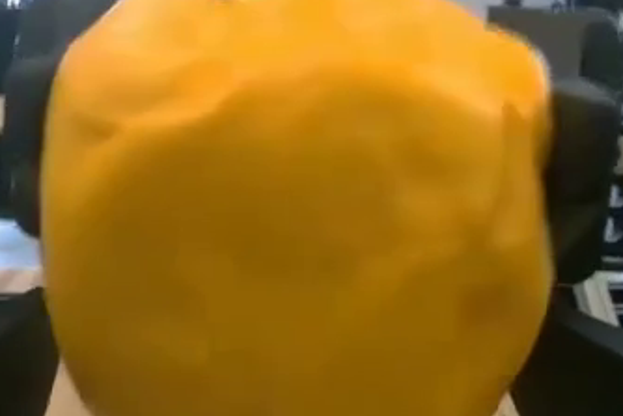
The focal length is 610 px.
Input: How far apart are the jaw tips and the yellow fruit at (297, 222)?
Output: 42mm
